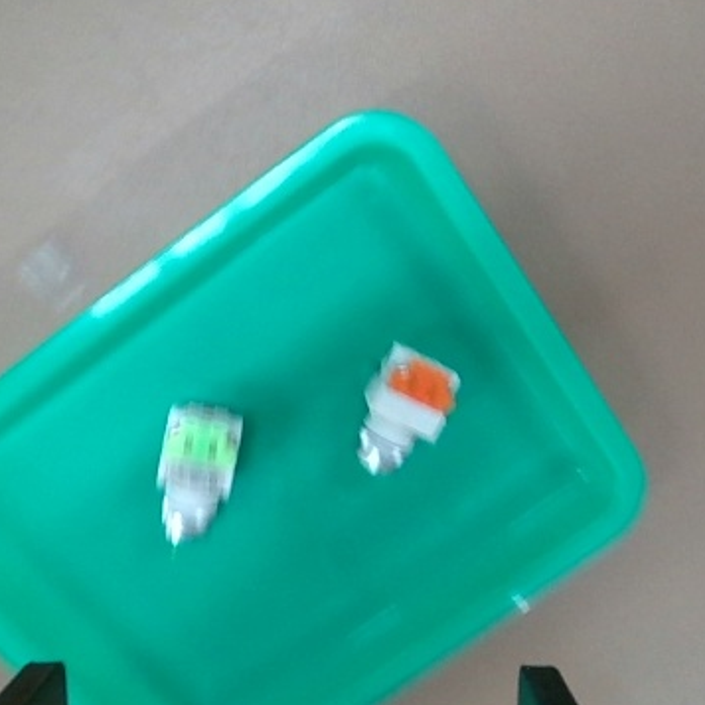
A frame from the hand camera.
width of the green tray in scene: 13 inches
